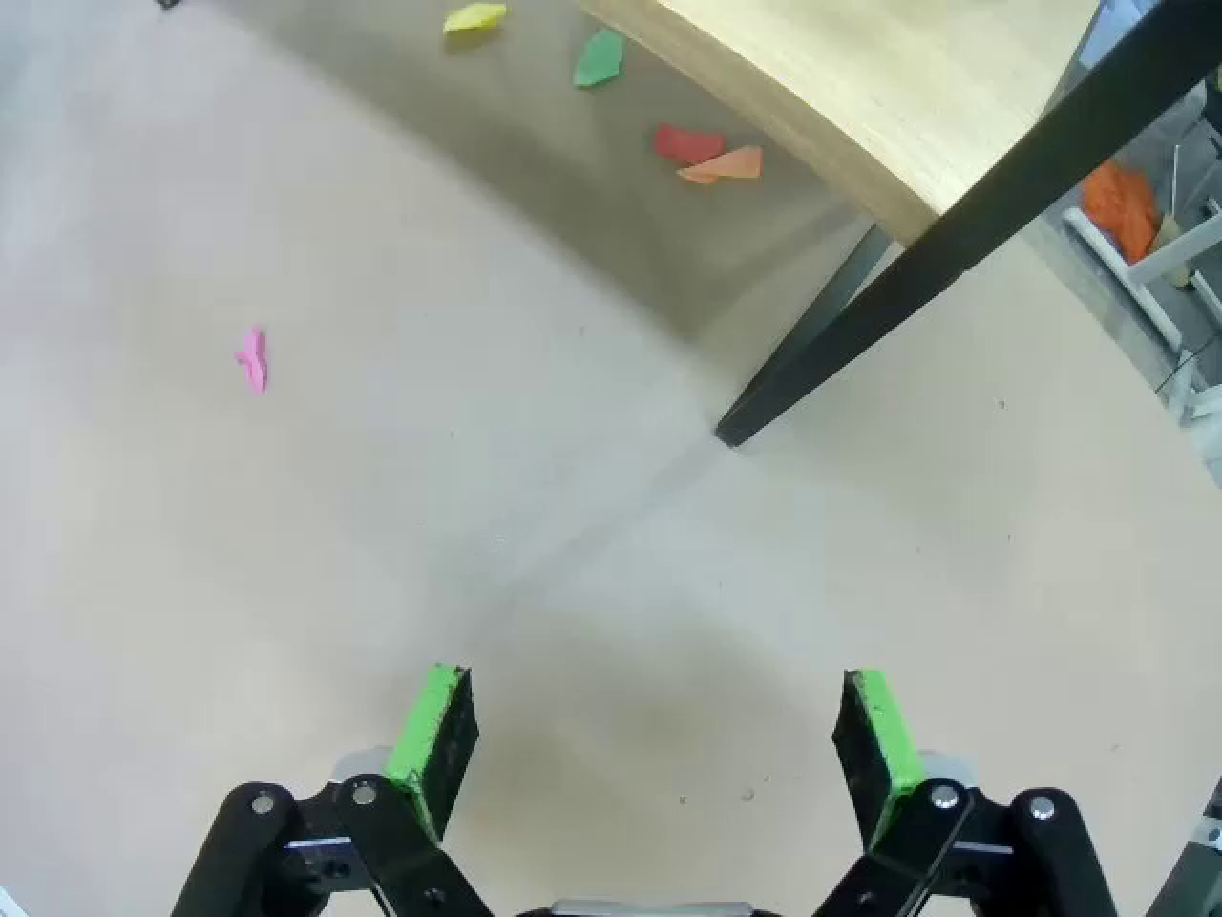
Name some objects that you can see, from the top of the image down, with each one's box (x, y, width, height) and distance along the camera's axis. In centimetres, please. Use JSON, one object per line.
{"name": "green paper piece", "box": [573, 29, 51, 59], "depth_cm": 29.2}
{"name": "red paper piece", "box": [655, 124, 71, 42], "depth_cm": 28.6}
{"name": "orange paper piece", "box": [678, 145, 84, 40], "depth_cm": 28.8}
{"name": "orange cloth", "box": [1083, 160, 78, 104], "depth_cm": 142.1}
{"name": "pink plastic piece", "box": [237, 327, 30, 67], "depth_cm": 25.2}

